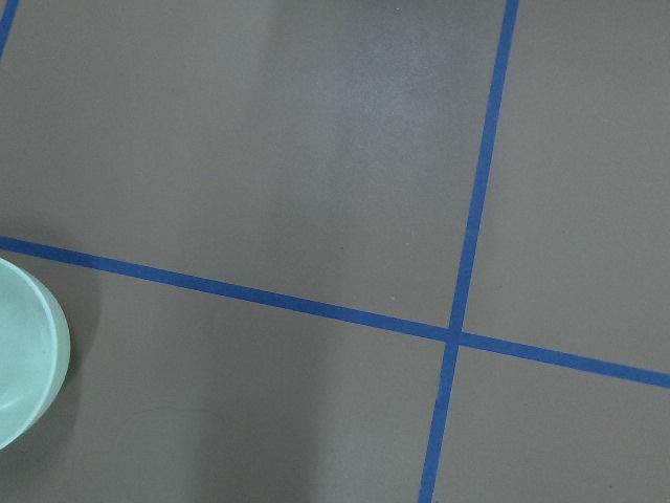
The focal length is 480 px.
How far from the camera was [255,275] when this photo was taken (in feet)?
1.202

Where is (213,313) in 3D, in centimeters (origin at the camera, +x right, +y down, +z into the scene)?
(-9.2, 4.8, 36.3)

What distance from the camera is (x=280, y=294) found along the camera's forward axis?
36.5cm

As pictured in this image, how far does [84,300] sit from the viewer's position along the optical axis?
1.196ft

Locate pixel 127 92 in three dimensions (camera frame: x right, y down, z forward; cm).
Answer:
(-16.5, -12.4, 38.2)

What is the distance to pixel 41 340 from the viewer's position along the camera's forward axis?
13.93 inches

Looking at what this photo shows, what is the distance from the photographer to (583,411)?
1.167 feet

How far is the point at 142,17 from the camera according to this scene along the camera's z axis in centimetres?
38.9

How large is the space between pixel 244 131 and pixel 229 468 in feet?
0.833

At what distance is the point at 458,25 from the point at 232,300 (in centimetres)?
28.0

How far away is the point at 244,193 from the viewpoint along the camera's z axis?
14.69 inches

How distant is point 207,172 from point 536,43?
0.919 feet

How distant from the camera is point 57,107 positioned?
1.251 feet

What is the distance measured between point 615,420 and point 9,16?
56.8 centimetres

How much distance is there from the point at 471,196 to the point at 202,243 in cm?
20.9

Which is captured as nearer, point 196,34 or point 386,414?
point 386,414

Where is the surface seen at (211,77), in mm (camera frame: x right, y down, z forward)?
(-98, -137, 383)

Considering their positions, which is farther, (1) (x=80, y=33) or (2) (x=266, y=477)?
(1) (x=80, y=33)

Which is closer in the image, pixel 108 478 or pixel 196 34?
pixel 108 478

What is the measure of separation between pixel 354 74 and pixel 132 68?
17.7cm

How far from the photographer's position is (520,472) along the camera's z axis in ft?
1.154
